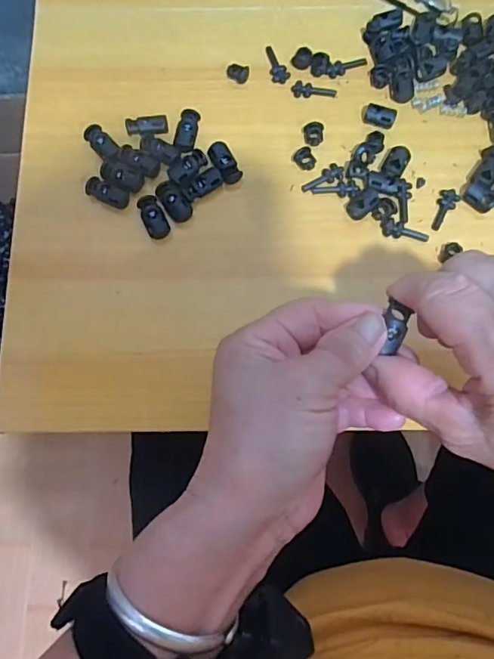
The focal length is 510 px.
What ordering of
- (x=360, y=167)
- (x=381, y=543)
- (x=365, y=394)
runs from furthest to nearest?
(x=381, y=543) > (x=360, y=167) > (x=365, y=394)

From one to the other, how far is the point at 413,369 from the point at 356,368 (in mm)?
26

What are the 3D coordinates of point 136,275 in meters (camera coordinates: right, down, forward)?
(-0.070, -0.034, 0.324)

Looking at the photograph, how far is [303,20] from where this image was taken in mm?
363

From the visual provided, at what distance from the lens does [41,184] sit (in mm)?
334

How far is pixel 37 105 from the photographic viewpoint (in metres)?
0.348

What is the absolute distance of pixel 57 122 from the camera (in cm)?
34.3

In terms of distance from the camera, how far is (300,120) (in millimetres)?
346

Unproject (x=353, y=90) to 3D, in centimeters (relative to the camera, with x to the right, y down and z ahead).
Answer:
(7.3, -16.4, 35.1)

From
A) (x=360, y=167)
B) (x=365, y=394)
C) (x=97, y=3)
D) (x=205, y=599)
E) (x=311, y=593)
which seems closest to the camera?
(x=205, y=599)

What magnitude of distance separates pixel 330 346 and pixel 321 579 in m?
0.177

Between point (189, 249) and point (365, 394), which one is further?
point (189, 249)

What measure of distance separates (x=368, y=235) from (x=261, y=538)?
0.666 feet

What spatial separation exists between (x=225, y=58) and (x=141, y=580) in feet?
1.080

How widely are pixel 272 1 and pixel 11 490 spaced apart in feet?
2.446

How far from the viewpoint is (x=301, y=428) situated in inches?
7.75

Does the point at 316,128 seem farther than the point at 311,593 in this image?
Yes

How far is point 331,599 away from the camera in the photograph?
0.295 meters

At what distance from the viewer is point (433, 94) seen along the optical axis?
34.6 cm

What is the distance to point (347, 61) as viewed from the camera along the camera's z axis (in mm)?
354

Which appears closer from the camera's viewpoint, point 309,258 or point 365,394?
point 365,394

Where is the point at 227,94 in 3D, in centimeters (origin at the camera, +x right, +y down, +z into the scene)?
(-1.3, -16.1, 35.1)

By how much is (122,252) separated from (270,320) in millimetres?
136
